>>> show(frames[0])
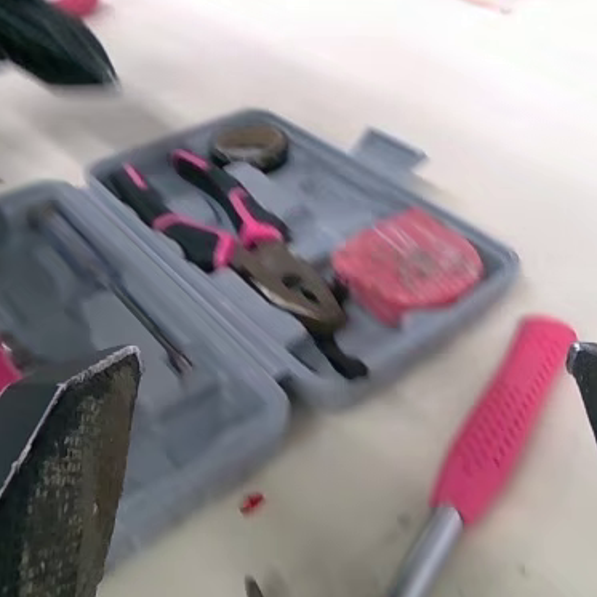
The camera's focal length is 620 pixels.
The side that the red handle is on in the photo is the right.
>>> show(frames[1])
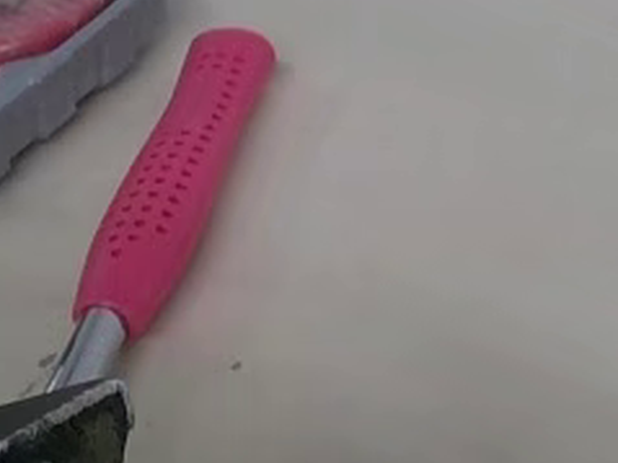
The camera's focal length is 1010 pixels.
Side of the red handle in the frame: left.
